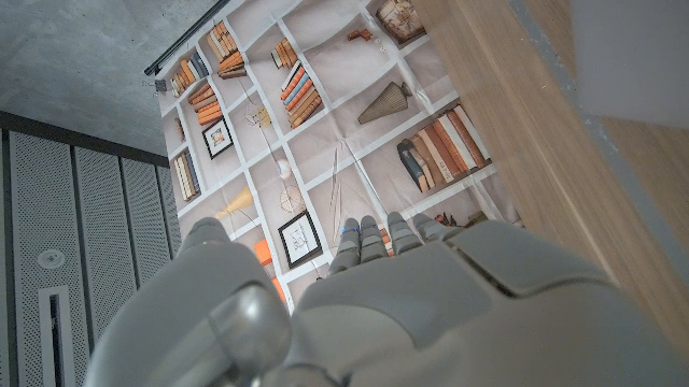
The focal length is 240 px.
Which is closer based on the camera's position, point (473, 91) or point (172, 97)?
point (473, 91)

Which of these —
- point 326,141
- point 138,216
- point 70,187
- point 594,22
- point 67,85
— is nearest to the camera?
point 594,22

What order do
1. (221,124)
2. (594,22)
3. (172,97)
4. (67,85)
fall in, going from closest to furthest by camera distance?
1. (594,22)
2. (221,124)
3. (172,97)
4. (67,85)

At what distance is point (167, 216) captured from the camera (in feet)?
4.630

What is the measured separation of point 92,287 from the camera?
1.010 metres

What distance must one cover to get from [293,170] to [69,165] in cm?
121.1

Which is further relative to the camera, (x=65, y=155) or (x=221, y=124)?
(x=65, y=155)

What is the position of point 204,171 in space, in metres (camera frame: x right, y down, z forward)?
(-0.420, -0.082, 0.745)

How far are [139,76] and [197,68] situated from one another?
42.6 centimetres

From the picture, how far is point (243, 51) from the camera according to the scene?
0.765m

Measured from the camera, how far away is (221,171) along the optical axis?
0.720m

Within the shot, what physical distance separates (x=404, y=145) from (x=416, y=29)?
0.863 feet

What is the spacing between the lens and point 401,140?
0.551 meters

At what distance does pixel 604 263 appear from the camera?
0.292 metres

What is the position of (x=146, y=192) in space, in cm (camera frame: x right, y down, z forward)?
(-109.2, -3.7, 136.1)

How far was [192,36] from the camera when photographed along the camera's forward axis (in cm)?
88.2

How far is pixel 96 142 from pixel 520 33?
1748mm

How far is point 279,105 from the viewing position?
0.685 meters

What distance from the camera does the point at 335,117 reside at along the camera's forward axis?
0.617 metres

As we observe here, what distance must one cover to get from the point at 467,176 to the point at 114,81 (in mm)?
1393

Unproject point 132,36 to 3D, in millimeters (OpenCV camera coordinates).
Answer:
(-770, -564, 895)

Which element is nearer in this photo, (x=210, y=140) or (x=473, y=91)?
(x=473, y=91)

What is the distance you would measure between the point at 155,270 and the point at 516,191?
1.542m
